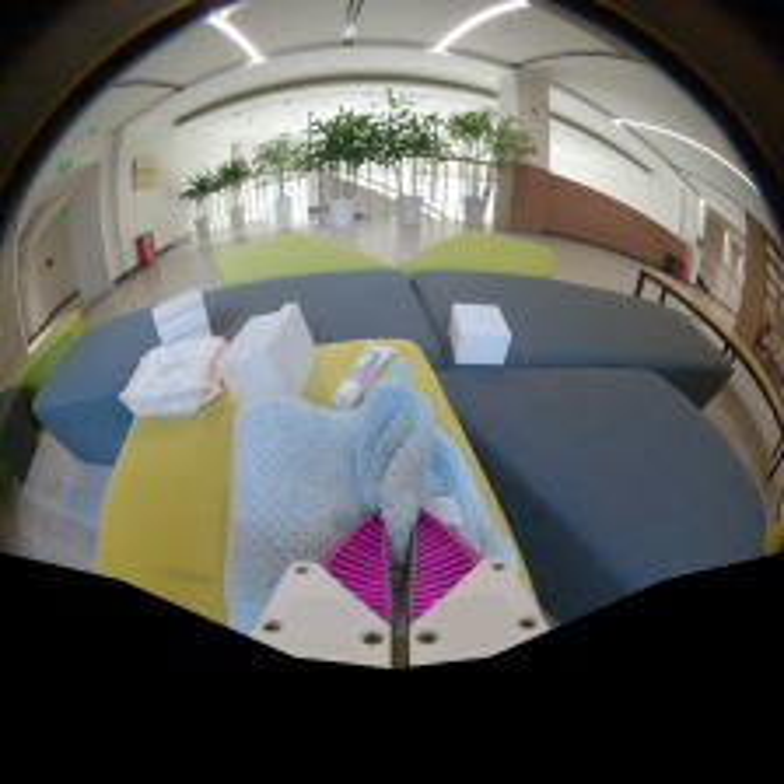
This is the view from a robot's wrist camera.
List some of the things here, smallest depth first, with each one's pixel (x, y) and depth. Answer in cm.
white box: [271, 355]; 28.2 cm
white wipes package: [176, 376]; 30.4 cm
toothpaste tube: [372, 358]; 36.4 cm
white box: [477, 334]; 43.6 cm
white box: [180, 320]; 44.6 cm
dark blue ottoman: [554, 323]; 57.1 cm
green ottoman: [274, 257]; 100.6 cm
green ottoman: [470, 253]; 107.2 cm
green potted plant: [344, 141]; 276.9 cm
green potted plant: [407, 141]; 285.3 cm
green potted plant: [201, 187]; 413.5 cm
green potted plant: [236, 173]; 422.4 cm
green potted plant: [281, 159]; 425.3 cm

